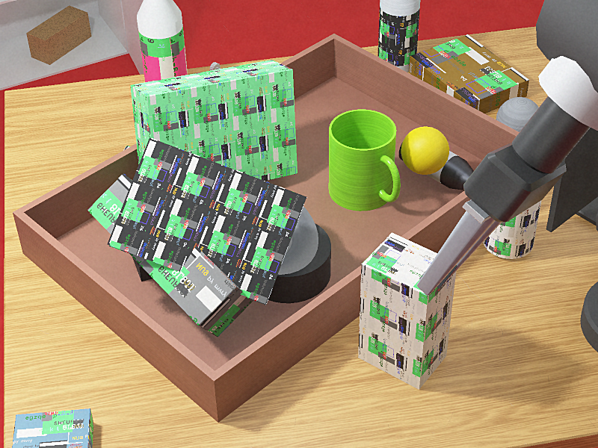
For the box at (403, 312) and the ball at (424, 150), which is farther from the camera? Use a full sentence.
Depth comparison of the box at (403, 312) and the ball at (424, 150): the farther is the ball.
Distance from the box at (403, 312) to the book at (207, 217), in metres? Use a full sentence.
Measured point to point, the book at (207, 217) and the box at (403, 312) are 0.27 metres apart.
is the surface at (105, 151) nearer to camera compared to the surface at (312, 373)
Nope.
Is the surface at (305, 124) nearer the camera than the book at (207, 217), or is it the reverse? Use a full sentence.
In this photo, of the surface at (305, 124) and the book at (207, 217), the one closer to the camera is the book at (207, 217).
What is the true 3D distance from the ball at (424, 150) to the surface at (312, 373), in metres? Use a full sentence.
The estimated distance from the surface at (312, 373) to the ball at (424, 150) is 0.36 metres.
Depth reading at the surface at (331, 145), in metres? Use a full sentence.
The surface at (331, 145) is at a depth of 1.50 metres.
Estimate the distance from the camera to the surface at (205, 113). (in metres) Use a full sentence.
The distance from the camera to the surface at (205, 113) is 1.47 metres.
